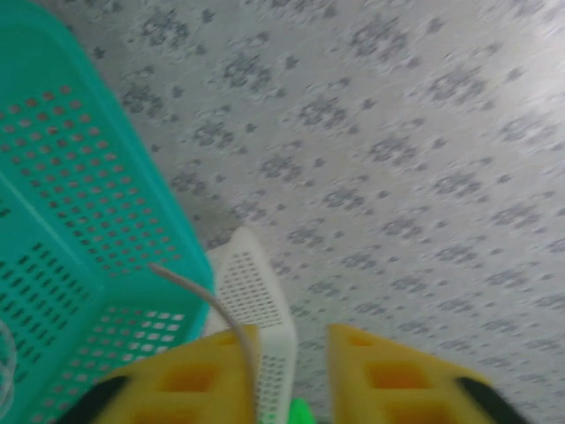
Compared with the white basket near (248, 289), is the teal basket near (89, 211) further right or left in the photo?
Left.

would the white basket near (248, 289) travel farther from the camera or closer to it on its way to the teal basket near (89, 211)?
Closer.

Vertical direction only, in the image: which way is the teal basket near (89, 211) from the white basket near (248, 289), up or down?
Up.

